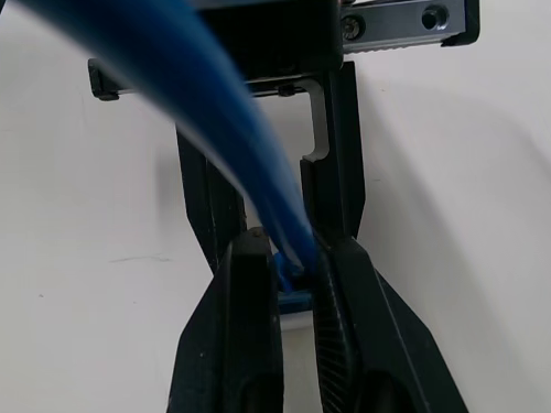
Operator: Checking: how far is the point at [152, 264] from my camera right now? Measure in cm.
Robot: 15.8 cm
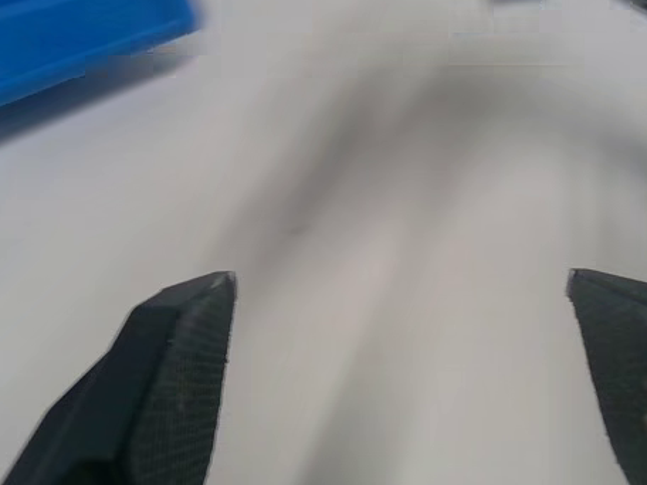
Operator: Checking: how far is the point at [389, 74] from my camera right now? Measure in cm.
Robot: 31.5 cm
